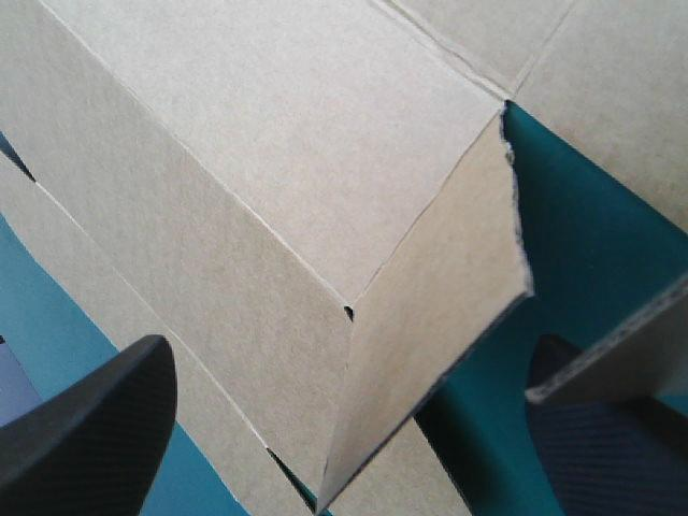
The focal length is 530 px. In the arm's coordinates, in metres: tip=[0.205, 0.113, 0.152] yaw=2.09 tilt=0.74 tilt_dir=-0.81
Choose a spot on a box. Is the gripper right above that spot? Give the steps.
Box: at (269, 129)
Going straight down, the gripper lands at: (394, 336)
Gap right in the picture ≈ -0.102 m
Gap up in the picture ≈ 0.017 m
Picture right, in the arm's axes = (cos(yaw), sin(yaw)) = (cos(2.09), sin(2.09)) = (-0.496, 0.868)
Picture up, in the arm's axes = (-sin(yaw), cos(yaw)) = (-0.868, -0.496)
Move = gap right * picture right + gap up * picture up = -0.102 * (-0.496, 0.868) + 0.017 * (-0.868, -0.496) = (0.036, -0.097) m
Target = tip + move = (0.205, 0.113) + (0.036, -0.097) = (0.241, 0.016) m
Length of the move = sqrt(0.036^2 + (-0.097)^2) = 0.103 m
Lined up (within 0.02 m)? 0.103 >= 0.02, so no
